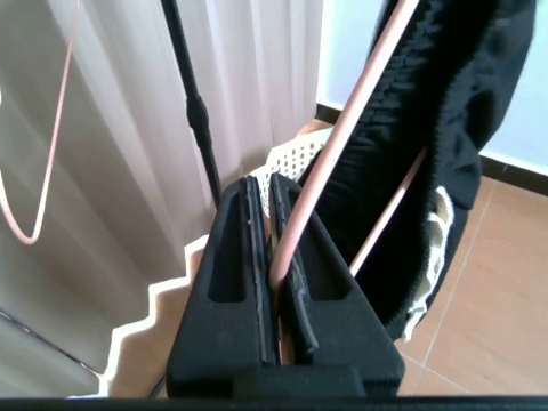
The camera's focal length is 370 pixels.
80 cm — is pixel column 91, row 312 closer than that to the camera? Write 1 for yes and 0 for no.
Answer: 0
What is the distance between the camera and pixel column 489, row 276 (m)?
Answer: 1.308 m from the camera.
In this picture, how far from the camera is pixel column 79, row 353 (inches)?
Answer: Maybe 39.4 in.
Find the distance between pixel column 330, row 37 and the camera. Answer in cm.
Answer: Looks like 153.3 cm.
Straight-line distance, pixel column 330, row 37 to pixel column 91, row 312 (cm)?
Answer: Looks like 133.9 cm.
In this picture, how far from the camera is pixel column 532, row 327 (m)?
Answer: Pixel column 532, row 327 sits about 1.197 m away.
